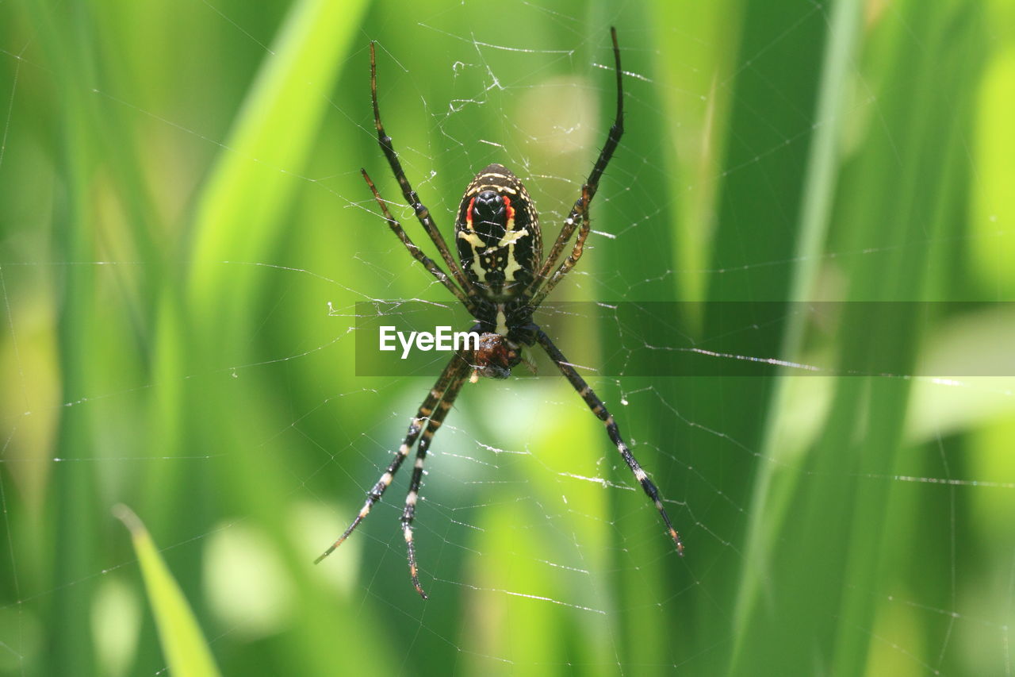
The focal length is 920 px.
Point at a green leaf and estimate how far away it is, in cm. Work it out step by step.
Pixel: (167, 605)
Edges: (125, 505), (198, 674)
Span in pixels = √((198 - 125)² + (674 - 505)²) = 184 px
True span ≈ 1.7 cm
Distance from the camera = focal length · true span / span in pixels = 920 · 1.7 / 184 = 8.5 cm
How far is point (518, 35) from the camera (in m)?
0.117
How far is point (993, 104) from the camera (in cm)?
10.7
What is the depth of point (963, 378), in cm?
11.1
